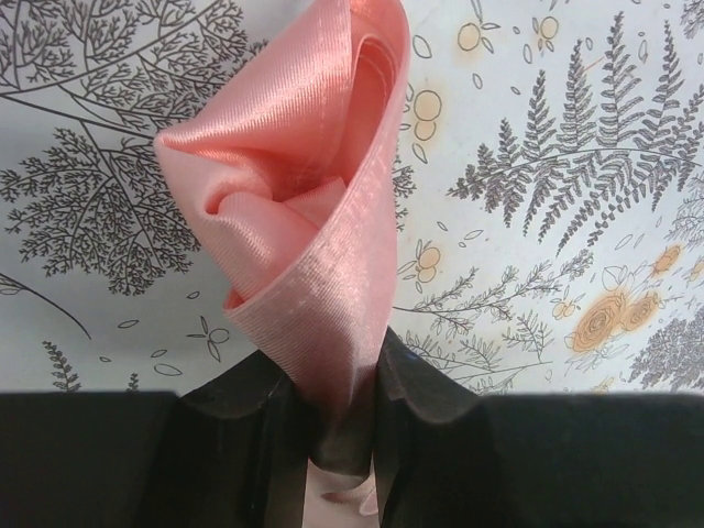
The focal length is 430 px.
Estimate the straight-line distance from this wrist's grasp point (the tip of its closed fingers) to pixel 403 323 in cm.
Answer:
4.6

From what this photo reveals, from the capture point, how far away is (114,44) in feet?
0.33

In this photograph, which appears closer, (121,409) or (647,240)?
(121,409)

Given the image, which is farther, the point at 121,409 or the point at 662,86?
the point at 662,86

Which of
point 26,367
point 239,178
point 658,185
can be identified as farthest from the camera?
point 658,185

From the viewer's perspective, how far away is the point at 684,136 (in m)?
0.21

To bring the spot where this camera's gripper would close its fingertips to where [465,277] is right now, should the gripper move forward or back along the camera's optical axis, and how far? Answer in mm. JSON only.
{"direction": "forward", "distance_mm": 40}

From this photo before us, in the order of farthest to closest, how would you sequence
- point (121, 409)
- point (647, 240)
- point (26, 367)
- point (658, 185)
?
point (647, 240)
point (658, 185)
point (26, 367)
point (121, 409)

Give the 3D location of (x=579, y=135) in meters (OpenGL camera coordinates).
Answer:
(0.098, 0.055, -0.177)

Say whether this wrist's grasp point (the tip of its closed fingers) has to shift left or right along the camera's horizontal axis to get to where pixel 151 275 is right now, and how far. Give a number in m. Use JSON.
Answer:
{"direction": "left", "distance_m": 0.057}

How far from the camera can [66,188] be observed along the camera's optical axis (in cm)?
10.9

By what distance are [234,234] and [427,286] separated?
0.12m

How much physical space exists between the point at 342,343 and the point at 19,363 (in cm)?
10.1

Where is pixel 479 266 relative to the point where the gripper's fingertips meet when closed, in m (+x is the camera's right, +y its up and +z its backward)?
(0.061, 0.019, -0.041)

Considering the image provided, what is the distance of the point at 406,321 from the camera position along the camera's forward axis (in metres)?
0.19

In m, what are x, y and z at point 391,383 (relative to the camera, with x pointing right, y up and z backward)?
(0.009, -0.023, -0.085)

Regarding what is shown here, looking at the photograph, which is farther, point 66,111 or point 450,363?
point 450,363

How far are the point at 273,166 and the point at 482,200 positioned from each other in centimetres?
10.6

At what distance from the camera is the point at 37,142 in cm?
10.2

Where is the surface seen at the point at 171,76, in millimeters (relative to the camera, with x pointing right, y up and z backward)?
(-43, 48, -107)

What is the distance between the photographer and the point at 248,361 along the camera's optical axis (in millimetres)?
97

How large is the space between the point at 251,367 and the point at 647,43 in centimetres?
19.4

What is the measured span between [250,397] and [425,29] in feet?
0.38

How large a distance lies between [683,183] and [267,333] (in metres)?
0.25

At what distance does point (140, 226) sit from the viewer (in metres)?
0.12

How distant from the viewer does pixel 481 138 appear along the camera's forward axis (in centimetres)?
15.7

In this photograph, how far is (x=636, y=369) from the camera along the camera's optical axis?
0.32m
